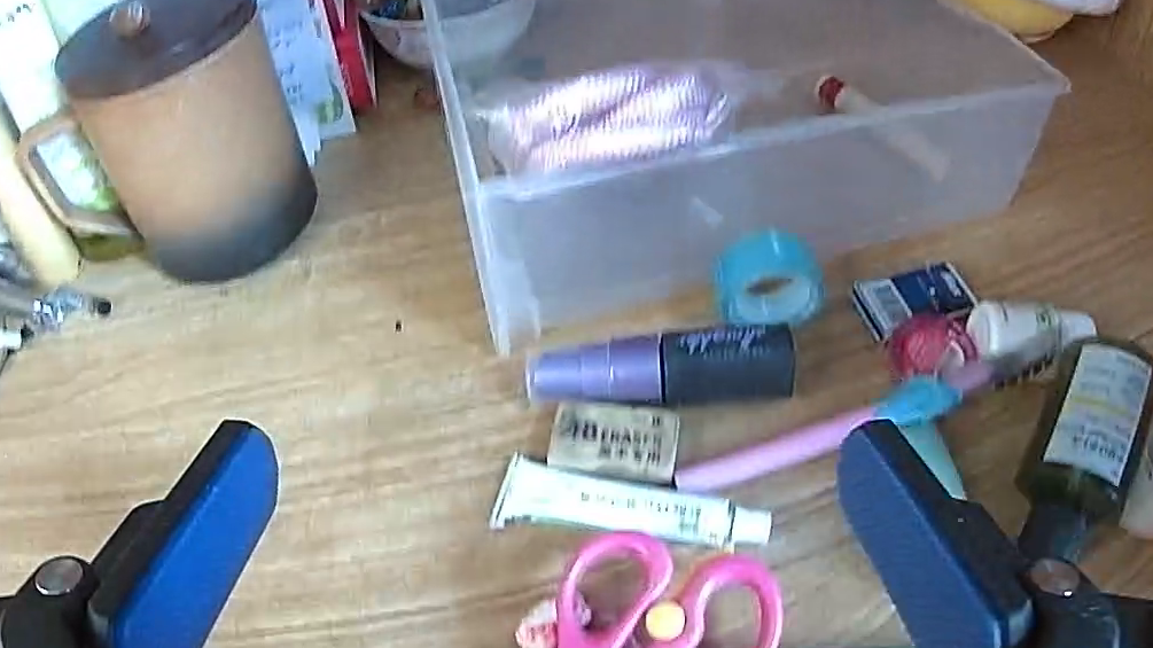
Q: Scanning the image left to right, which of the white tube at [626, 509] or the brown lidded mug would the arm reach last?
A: the white tube
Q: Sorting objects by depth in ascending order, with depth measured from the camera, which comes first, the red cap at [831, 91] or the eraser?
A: the eraser
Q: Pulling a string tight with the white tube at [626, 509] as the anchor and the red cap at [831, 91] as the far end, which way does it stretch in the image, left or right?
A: right
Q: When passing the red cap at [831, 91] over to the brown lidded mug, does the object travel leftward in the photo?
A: yes
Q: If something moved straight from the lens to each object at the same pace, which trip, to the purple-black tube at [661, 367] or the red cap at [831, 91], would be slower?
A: the red cap
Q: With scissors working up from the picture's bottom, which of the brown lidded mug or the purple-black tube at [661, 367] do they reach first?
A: the purple-black tube
